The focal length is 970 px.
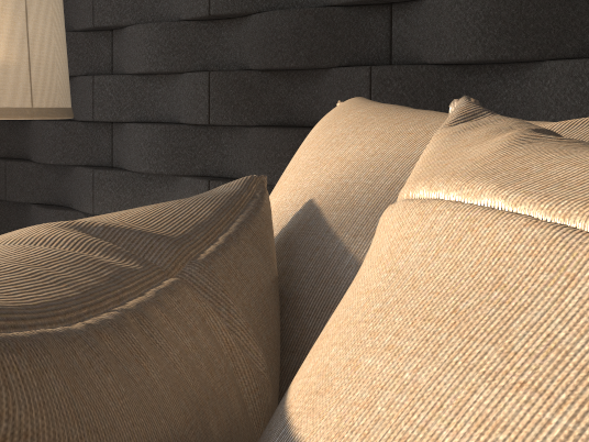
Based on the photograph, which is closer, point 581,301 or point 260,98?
point 581,301

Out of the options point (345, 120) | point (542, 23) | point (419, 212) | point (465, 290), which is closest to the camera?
point (465, 290)

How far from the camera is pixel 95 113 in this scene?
2.05 m

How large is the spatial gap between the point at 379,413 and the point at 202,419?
135 mm

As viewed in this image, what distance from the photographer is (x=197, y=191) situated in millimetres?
1816

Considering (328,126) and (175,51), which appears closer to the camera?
(328,126)

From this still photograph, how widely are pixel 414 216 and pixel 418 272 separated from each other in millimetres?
49

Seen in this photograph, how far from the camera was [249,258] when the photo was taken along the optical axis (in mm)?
619

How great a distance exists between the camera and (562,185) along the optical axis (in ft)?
1.15

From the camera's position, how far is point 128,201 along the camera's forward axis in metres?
2.02

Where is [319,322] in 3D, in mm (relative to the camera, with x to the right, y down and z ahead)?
(16, 64, 625)

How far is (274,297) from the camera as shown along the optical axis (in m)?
0.63

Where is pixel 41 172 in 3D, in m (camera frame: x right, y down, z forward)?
(-0.60, -0.12, 2.29)

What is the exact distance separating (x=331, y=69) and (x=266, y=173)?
0.73ft

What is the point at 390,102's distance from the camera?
57.0 inches

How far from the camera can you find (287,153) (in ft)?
5.30

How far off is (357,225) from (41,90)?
0.92 meters

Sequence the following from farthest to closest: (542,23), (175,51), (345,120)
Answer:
(175,51) → (542,23) → (345,120)

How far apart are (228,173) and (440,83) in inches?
21.2

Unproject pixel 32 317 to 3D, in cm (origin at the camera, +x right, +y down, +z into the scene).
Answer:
(-8, 3, 31)

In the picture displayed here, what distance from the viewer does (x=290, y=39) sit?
62.5 inches

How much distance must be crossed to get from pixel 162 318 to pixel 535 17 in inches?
37.5

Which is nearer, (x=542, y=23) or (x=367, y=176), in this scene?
(x=367, y=176)
